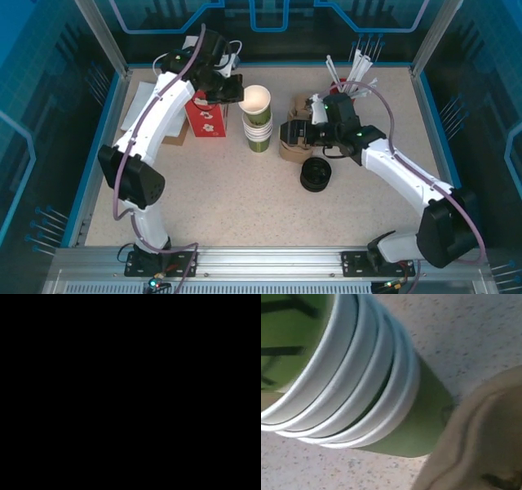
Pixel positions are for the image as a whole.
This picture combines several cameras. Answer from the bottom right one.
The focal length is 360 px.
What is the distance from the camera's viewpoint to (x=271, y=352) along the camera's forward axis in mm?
129

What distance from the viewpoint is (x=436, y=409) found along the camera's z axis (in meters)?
0.241

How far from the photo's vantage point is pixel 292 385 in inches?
5.66

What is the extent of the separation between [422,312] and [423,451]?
0.440 ft

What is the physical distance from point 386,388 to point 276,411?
0.186 feet

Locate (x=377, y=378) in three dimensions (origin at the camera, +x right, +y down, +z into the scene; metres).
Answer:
(-0.007, -0.006, 0.172)

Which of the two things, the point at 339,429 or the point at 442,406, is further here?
the point at 442,406

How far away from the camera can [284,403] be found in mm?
145

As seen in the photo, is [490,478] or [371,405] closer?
[490,478]

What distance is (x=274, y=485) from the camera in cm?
36.5

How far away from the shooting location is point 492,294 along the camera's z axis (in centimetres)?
30.9

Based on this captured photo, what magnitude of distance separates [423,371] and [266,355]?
11.4 cm

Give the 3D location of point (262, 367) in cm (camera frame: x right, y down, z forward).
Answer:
(-4.8, -0.9, 13.1)

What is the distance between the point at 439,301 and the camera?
0.333m

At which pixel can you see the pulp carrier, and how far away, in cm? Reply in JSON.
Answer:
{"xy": [515, 469], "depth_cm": 16.7}

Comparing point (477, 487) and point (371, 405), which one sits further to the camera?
point (371, 405)

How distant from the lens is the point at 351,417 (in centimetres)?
17.2

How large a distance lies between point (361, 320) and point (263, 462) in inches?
11.22
